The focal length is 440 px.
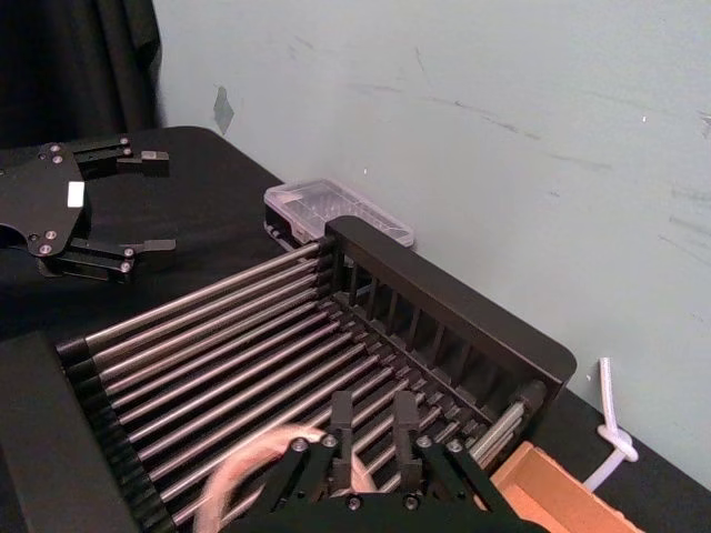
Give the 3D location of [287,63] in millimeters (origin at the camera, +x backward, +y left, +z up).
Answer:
(-529, 86, 255)

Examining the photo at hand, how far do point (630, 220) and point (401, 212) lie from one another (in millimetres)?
219

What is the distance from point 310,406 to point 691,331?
0.256 m

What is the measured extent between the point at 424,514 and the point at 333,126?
0.449m

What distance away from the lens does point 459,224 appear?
40.0cm

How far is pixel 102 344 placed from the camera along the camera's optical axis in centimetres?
26.3

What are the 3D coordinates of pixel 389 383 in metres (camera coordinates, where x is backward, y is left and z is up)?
(-0.339, -0.024, -0.086)

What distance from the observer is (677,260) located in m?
0.272

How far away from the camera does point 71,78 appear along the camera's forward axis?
0.801 meters

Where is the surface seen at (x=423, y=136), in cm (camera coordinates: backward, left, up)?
(-39.9, -6.0, 12.5)

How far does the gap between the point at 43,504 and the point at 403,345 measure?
243 mm

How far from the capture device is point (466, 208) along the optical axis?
15.28 inches

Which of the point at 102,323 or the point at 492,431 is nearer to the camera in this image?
the point at 492,431

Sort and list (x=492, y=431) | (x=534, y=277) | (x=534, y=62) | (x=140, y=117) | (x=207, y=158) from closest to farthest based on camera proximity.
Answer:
(x=492, y=431)
(x=534, y=62)
(x=534, y=277)
(x=207, y=158)
(x=140, y=117)

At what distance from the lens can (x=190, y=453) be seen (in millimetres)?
271

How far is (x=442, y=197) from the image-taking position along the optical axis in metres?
0.405

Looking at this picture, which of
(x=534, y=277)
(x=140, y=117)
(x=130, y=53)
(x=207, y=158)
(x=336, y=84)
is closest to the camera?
(x=534, y=277)

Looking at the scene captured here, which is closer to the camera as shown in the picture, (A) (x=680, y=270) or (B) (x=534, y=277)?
(A) (x=680, y=270)

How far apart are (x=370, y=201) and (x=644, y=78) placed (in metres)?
0.285

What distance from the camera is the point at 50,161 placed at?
0.917ft

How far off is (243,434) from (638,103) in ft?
1.070

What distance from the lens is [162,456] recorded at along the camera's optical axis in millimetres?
276
